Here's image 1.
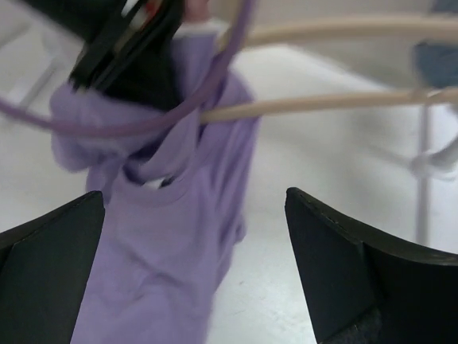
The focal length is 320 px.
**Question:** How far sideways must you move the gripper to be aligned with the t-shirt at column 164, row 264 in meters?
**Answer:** Around 0.041 metres left.

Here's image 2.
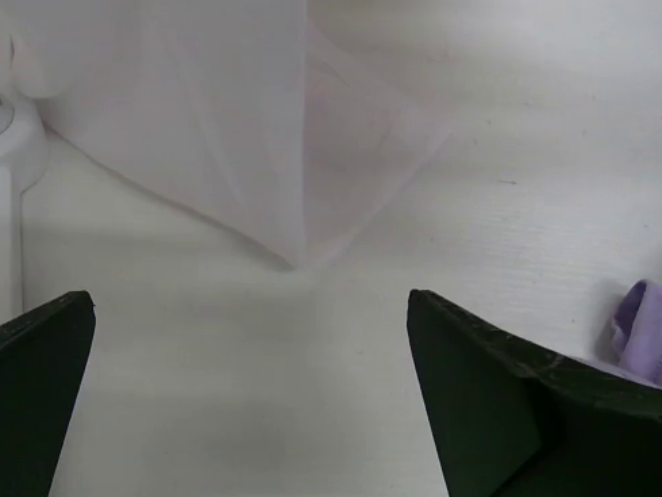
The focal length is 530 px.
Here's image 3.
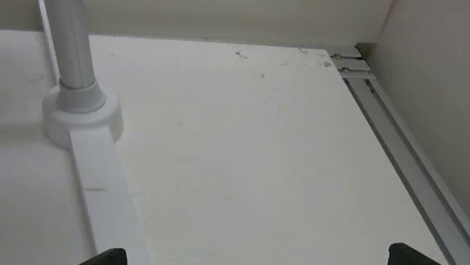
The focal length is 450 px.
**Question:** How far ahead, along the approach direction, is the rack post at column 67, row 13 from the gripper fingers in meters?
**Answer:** Close to 0.191 metres.

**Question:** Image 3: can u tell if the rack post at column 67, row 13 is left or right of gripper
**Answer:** Looks like left.

